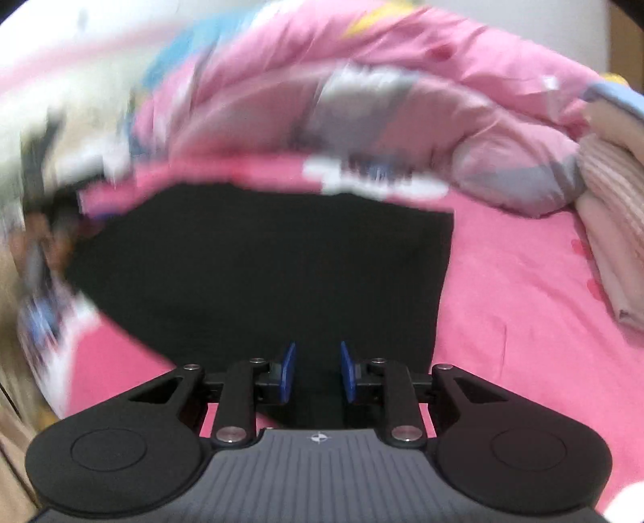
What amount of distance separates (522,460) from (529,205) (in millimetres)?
406

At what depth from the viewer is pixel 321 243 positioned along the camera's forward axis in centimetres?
23.4

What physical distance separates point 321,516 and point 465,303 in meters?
0.21

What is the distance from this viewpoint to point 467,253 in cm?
26.7

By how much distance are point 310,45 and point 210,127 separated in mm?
247

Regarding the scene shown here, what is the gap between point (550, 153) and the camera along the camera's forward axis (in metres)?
0.32

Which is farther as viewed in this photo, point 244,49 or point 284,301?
point 244,49

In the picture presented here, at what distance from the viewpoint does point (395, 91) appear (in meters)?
0.36

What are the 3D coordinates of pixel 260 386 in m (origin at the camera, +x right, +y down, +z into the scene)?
(-0.018, 0.035, 0.089)

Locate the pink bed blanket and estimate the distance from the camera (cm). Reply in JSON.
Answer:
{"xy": [523, 301], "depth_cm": 21.1}

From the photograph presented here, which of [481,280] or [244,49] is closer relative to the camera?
[481,280]

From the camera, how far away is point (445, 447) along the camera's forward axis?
0.166 ft

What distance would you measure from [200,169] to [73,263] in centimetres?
30.4

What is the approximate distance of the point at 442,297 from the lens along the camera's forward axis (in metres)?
0.22

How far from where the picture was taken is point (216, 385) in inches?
3.39

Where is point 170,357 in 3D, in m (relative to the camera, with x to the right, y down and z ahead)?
(-0.092, 0.051, 0.165)

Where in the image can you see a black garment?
[261,273]

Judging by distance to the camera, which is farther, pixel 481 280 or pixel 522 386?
pixel 481 280

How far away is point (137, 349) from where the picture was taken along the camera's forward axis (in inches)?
7.03
